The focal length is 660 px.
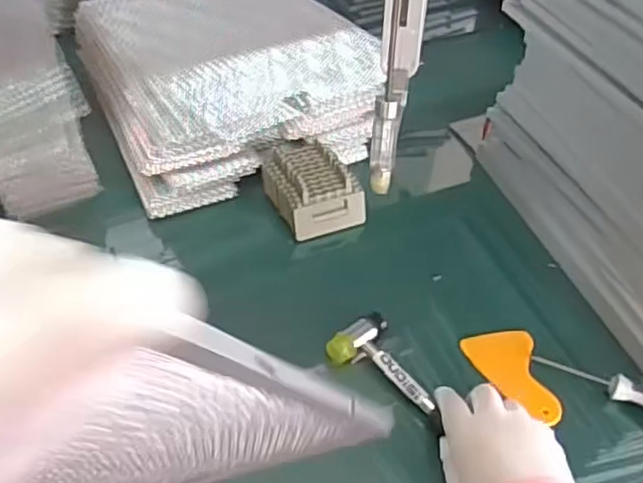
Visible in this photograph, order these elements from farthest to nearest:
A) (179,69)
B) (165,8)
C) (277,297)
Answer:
(277,297) > (165,8) > (179,69)

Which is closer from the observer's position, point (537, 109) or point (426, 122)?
point (537, 109)

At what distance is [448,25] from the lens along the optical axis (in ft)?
4.080

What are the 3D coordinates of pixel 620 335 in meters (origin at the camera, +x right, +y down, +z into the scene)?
(0.297, 0.093, 0.665)

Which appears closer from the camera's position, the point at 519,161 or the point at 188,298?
the point at 188,298

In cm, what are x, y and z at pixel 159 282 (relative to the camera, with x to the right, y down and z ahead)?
(-4.2, 1.1, 16.8)

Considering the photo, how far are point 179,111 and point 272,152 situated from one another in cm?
11.5

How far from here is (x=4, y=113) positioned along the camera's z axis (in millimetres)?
600

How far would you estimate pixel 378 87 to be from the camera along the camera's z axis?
77.6 centimetres

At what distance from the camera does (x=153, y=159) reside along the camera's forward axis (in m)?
0.702

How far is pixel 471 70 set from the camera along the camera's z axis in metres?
1.335

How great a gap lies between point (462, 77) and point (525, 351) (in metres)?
0.834

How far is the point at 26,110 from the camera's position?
1.973 ft

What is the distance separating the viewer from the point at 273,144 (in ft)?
2.566

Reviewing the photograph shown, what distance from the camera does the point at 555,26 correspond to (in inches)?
24.45

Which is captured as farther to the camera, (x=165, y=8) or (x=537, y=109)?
(x=165, y=8)

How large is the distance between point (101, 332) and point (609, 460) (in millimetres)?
697

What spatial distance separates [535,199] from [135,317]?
65.0 centimetres

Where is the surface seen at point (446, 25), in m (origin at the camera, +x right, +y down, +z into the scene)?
(0.235, -0.407, 1.248)

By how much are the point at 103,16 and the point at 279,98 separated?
11.34 inches

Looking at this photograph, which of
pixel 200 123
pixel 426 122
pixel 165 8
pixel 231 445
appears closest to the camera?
pixel 231 445

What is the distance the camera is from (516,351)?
643 millimetres

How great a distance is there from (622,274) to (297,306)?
696mm
